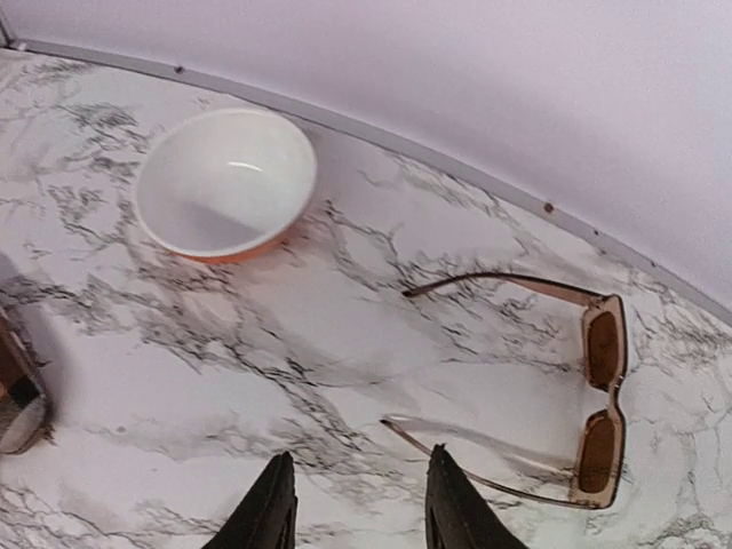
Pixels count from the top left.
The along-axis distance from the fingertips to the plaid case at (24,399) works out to 2.4 in.
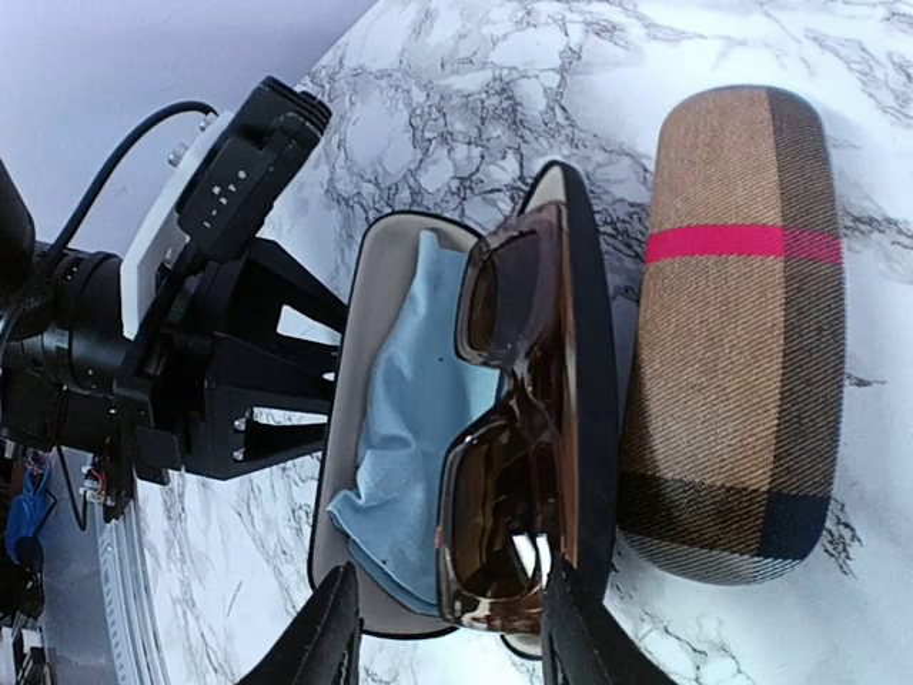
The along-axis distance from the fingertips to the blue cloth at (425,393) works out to 3.4 in.
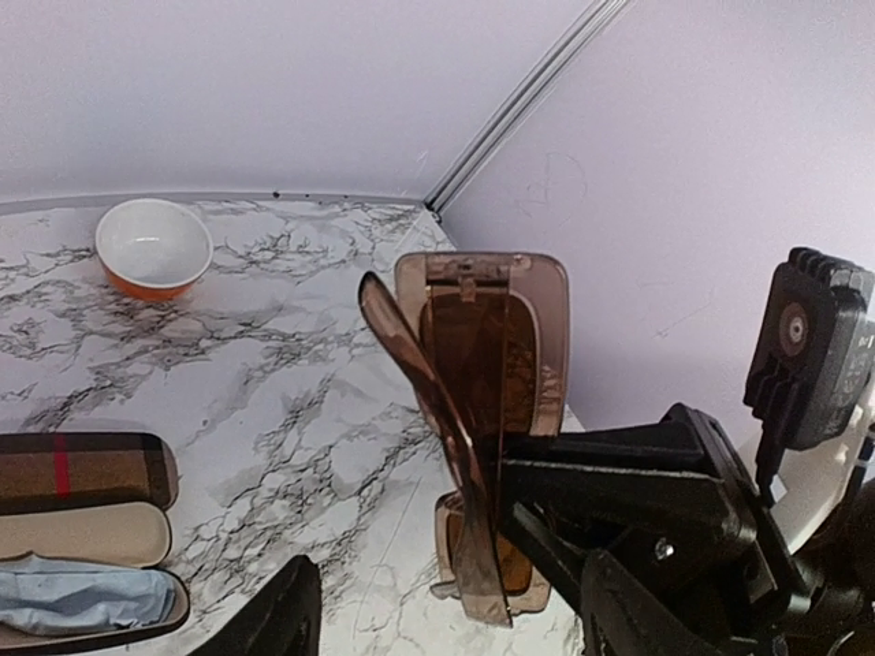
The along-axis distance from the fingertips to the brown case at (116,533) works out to 3.8 in.
